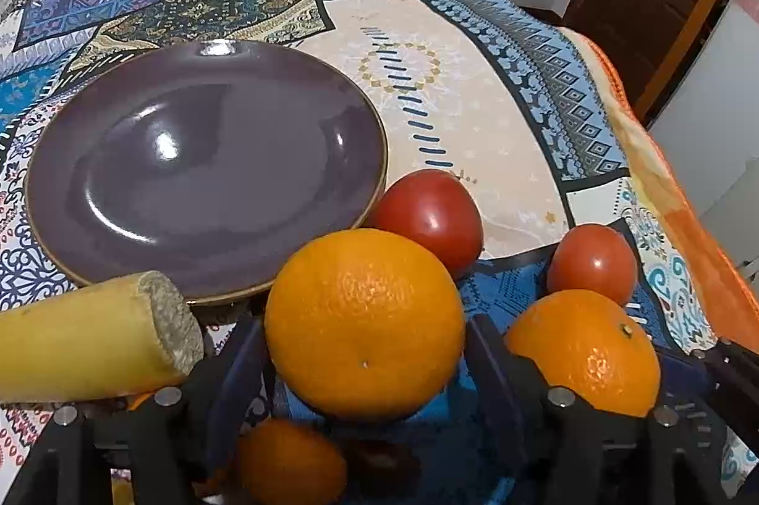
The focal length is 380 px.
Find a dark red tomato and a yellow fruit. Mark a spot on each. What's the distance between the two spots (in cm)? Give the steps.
Dark red tomato: at (430, 208), depth ≈ 14.2 cm
Yellow fruit: at (365, 312), depth ≈ 9.9 cm
Difference in the image plane ≈ 3.8 cm
Depth difference = 14.2 - 9.9 = 4.3 cm
Distance = √(difference in the image plane² + depth difference²) = √(3.8² + 4.3²) = 5.7 cm
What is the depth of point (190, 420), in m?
0.067
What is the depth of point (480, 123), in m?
0.217
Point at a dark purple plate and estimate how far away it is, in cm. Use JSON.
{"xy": [197, 164], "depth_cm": 18.0}
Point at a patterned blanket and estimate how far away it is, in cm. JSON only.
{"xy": [489, 94], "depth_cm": 22.4}
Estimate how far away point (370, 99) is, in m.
0.228
